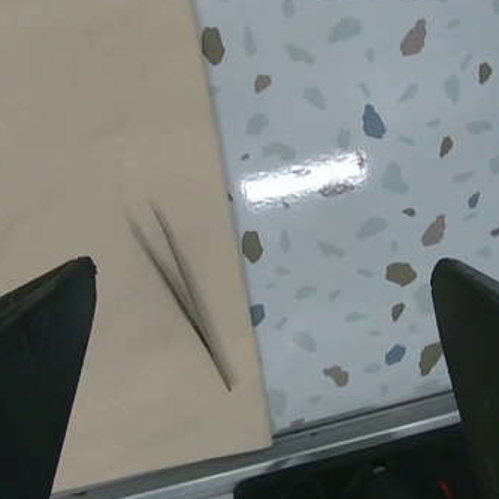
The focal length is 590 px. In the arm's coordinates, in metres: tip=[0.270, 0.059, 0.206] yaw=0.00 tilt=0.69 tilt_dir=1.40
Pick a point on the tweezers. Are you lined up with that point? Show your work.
Tweezers: pixel (180, 286)
Going straight down, the gripper lands at: (222, 166)
Error right in the image ≈ -0.027 m
Error up in the image ≈ -0.072 m
Image right, in the arm's axes = (cos(yaw), sin(yaw)) = (cos(0.00), sin(0.00)) = (1.000, 0.000)
Image up, in the arm's axes = (-sin(yaw), cos(yaw)) = (0.000, 1.000)
Move = error right × image right + error up × image up = -0.027 × (1.000, 0.000) + (-0.072) × (0.000, 1.000) = (-0.027, -0.072) m
New position = tip + move = (0.270, 0.059) + (-0.027, -0.072) = (0.243, -0.013) m
Length of the move = √((-0.027)² + (-0.072)²) = 0.077 m
Lined up (within 0.02 m)? 0.077 ≥ 0.02, so no
